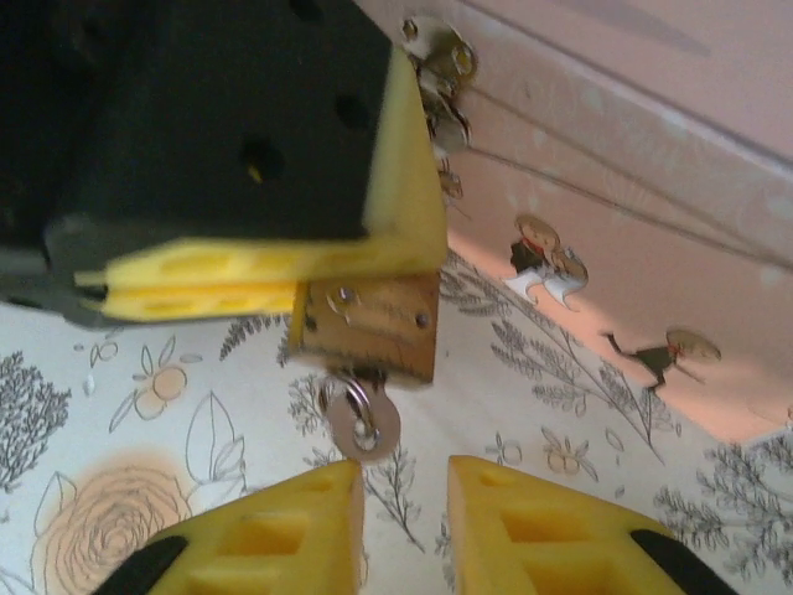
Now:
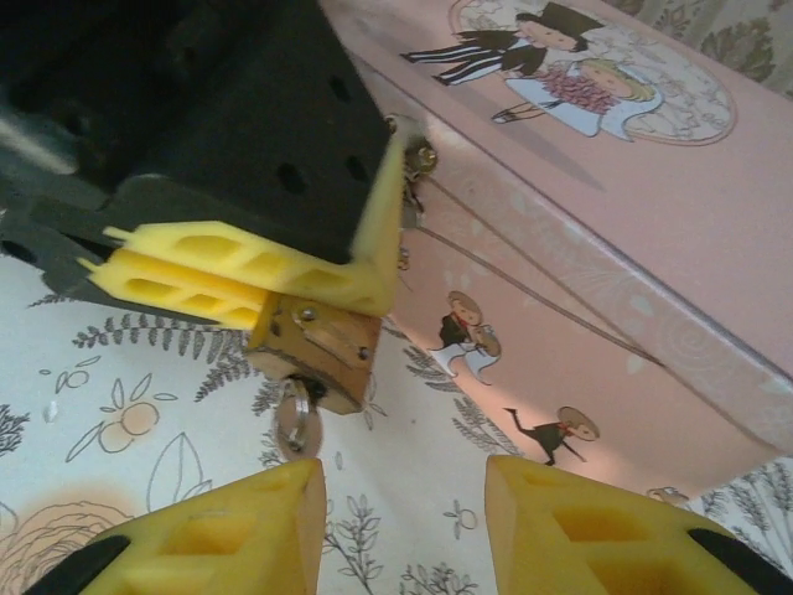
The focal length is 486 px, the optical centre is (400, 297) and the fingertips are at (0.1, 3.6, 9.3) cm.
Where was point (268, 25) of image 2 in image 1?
out of view
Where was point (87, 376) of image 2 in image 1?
[116, 347]
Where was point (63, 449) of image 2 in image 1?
[105, 420]
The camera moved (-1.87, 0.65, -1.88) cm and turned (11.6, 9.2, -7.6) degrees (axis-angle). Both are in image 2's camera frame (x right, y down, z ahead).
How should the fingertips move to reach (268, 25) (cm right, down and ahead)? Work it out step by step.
Match in image 1: out of view, so can't triangulate
Depth ≈ 8.6 cm
Right of the camera = (x − centre x) × depth ÷ focal length = (268 − 400) × 8.6 ÷ 486 = -2.3 cm
Down from the camera = (y − centre y) × depth ÷ focal length = (25 − 297) × 8.6 ÷ 486 = -4.8 cm
From the fingertips = (right, down, depth) − fingertips = (-2.3, -4.8, 8.6) − (0.1, 3.6, 9.3) = (-2.4, -8.4, -0.7) cm
Would closing now pinch that exact spot? no
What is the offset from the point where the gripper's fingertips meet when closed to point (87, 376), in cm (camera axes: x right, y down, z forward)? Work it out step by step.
Match in image 1: (116, 347)
Lens distortion: small
Without the rotation = (116, 347) rotated by (-11.6, -9.2, 7.6) degrees = (-27, 412)
Disparity in x = -27 − 87 = -114 px
Pixels from centre = -27 − 400 = -427 px
Depth = (focal length × move right − pixels from centre × move ahead) ÷ disparity = (486 × (-1.87) − (-427) × (-1.88)) ÷ (-114) = (-908.82 − 802.76) ÷ (-114) = -1711.58 ÷ (-114) = 15.0 cm
Right of the camera ≈ -9.8 cm
Down from the camera ≈ 2.5 cm
From the fingertips = (right, down, depth) − fingertips = (-9.8, 2.5, 15.0) − (0.1, 3.6, 9.3) = (-9.9, -1.1, 5.7) cm
Would closing now pinch that exact spot? no
